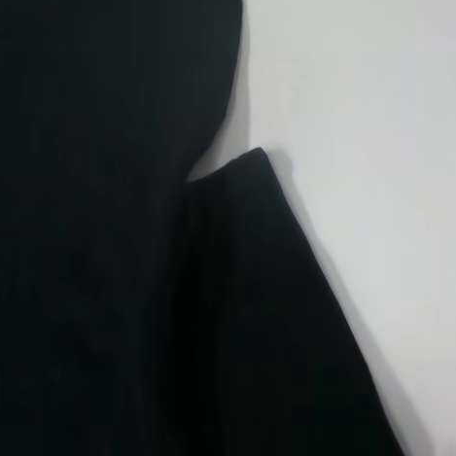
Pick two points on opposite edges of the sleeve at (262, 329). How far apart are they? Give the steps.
True size ~ 7.0 cm
Endpoints: (174, 367), (336, 299)
Apparent size = sqrt((336 - 174)**2 + (367 - 299)**2) = 176 px
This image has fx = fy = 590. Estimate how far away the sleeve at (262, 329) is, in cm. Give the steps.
Depth = focal length * true size / apparent size = 590 * 7.0 / 176 = 23.5 cm
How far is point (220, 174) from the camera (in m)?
0.267
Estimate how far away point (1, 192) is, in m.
0.339
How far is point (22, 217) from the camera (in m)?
0.323
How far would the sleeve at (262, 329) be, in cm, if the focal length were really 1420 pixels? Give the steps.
Depth = focal length * true size / apparent size = 1420 * 7.0 / 176 = 56.5 cm
